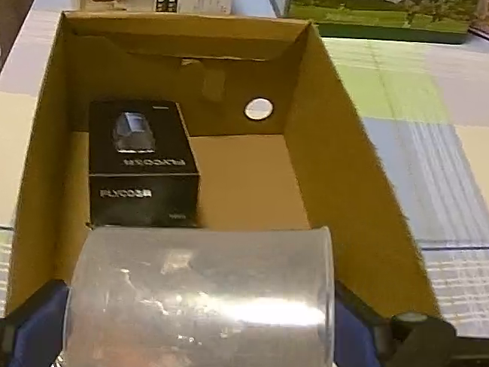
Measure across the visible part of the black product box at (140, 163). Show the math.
Real size ~ 7.9 cm
Edge pixels: (88, 163), (195, 163)
Apparent size = 195 - 88 = 107 px
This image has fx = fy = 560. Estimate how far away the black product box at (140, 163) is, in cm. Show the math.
Depth = focal length * real size / apparent size = 560 * 7.9 / 107 = 41.3 cm
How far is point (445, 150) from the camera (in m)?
0.559
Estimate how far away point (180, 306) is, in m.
0.136
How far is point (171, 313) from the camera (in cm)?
13.6
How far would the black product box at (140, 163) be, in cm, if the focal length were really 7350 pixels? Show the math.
Depth = focal length * real size / apparent size = 7350 * 7.9 / 107 = 542.7 cm
